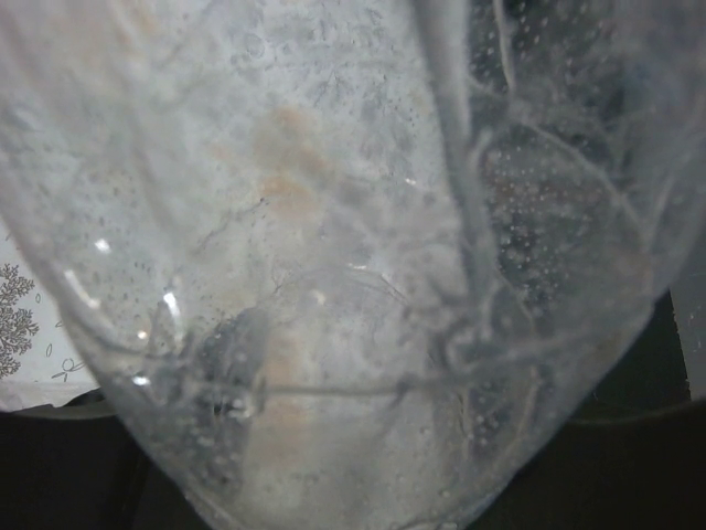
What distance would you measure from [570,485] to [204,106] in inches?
10.71

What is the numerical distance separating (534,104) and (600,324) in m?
0.143

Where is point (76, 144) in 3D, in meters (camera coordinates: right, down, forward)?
(-0.160, -0.074, 0.255)

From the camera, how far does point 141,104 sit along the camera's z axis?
0.261 meters

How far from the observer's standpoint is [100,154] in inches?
9.98

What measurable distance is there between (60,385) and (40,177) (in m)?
0.122

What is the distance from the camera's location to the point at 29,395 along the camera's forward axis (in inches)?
9.57

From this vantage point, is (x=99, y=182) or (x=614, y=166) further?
(x=614, y=166)

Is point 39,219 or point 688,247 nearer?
point 39,219

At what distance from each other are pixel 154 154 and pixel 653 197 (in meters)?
0.310

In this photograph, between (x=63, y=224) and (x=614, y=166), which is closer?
(x=63, y=224)

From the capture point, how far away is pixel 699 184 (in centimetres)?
27.4

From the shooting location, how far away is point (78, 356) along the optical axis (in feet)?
0.816

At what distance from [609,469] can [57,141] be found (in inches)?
12.00

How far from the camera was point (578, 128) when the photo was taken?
276 millimetres

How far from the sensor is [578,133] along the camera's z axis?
0.276 meters

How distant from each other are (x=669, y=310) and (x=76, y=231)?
0.353m

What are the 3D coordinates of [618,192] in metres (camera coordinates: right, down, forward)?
(0.173, -0.048, 0.270)

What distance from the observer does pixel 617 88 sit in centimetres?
28.1

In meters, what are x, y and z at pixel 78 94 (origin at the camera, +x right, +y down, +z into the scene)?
(-0.162, -0.106, 0.260)

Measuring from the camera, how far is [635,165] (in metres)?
0.274
